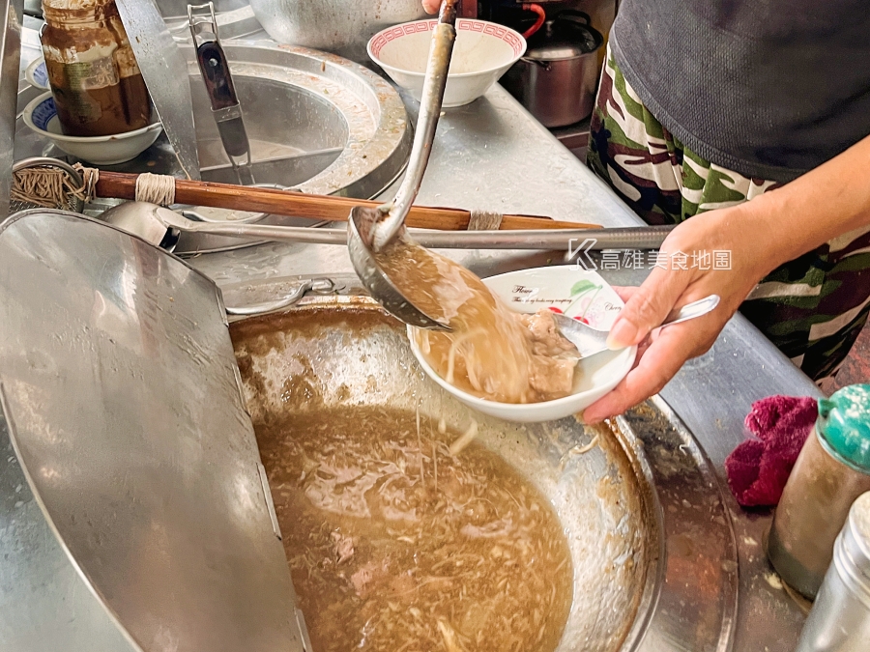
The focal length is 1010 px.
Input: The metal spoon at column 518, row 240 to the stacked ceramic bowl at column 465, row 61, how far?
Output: 35.2 cm
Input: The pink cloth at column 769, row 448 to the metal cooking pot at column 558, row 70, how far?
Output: 71.4 cm
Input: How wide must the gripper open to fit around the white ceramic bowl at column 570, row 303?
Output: 12.9 cm
